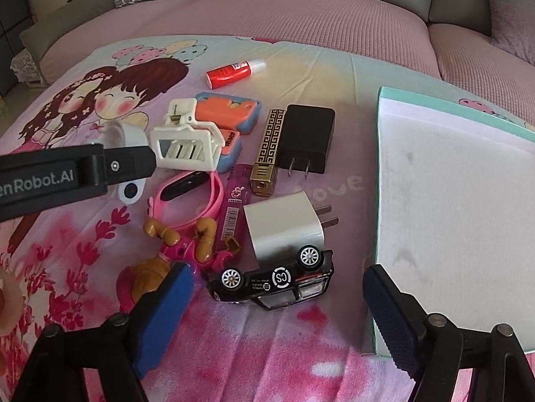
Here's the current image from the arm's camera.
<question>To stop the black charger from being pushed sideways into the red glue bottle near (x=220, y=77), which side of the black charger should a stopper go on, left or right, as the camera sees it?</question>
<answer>left</answer>
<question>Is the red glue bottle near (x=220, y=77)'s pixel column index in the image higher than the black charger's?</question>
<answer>no</answer>
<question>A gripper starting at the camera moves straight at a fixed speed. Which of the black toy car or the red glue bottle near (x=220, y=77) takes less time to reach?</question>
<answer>the black toy car</answer>
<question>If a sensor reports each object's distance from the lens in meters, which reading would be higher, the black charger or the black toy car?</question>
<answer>the black charger</answer>
